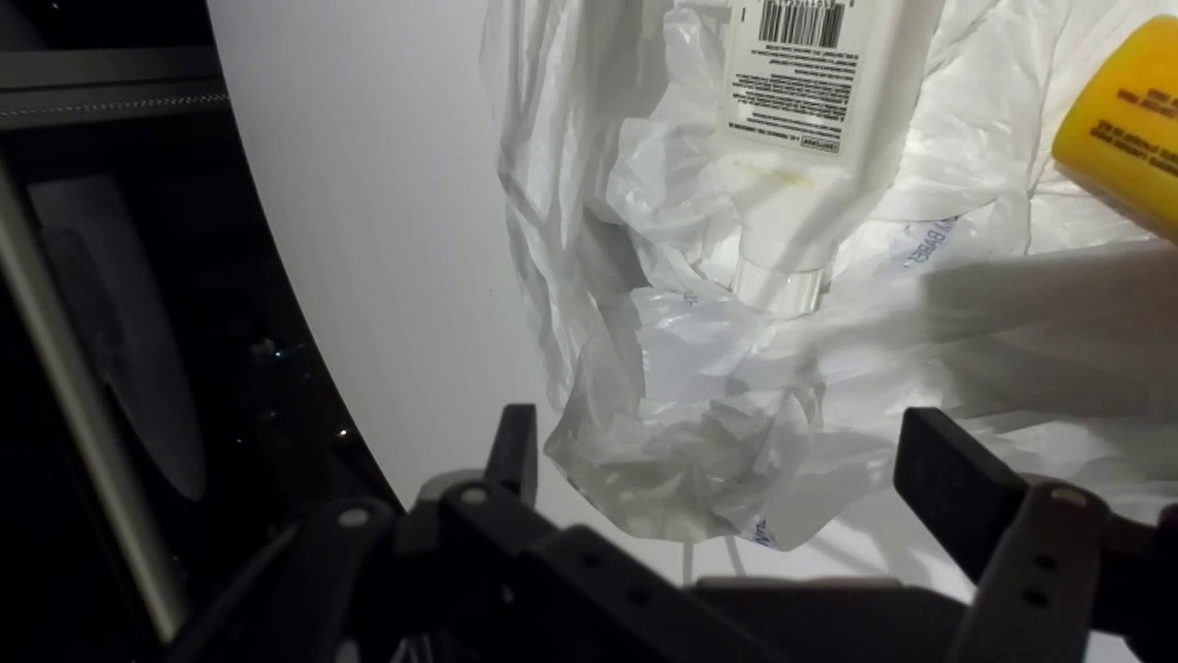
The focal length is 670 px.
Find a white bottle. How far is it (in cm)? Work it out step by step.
Position in the image: (828, 56)
Edge pixels: (716, 139), (897, 163)
Size in pixels = sqrt((897 - 716)**2 + (163 - 139)**2) = 183 px
Actual size ~ 5.8 cm
Depth = focal length * actual size / size in pixels = 670 * 5.8 / 183 = 21.2 cm
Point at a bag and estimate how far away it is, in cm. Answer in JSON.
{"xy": [996, 319], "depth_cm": 21.2}
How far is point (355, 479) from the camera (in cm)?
177.2
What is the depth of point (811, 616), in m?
0.089
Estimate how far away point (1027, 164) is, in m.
0.194
